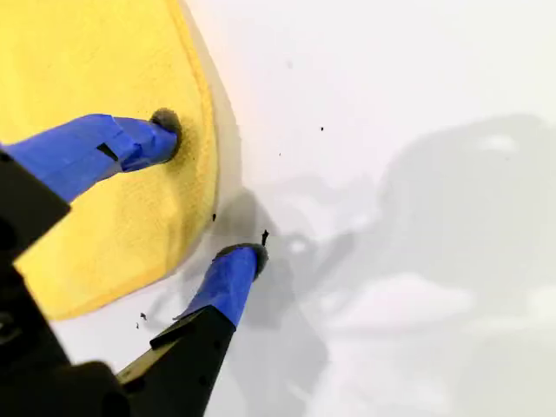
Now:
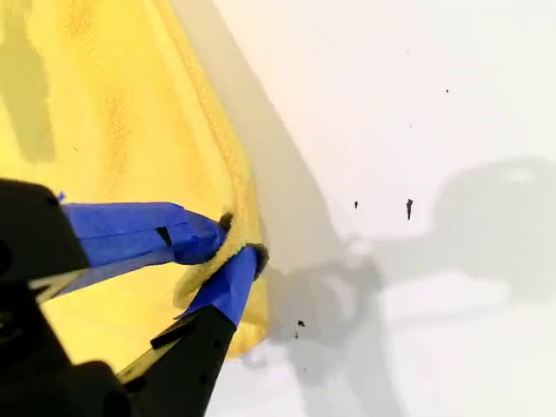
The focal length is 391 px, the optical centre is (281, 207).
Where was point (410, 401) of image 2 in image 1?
out of view
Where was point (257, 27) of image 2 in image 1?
out of view
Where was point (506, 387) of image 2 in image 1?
out of view
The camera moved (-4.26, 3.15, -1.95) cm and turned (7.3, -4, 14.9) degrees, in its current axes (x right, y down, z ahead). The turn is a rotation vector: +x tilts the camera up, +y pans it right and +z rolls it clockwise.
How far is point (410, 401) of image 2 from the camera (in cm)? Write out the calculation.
Same point in image 1: out of view, so can't triangulate
Depth by eye ≈ 19.3 cm
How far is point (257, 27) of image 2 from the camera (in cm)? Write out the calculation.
Same point in image 1: out of view, so can't triangulate
Depth by eye ≈ 17.8 cm
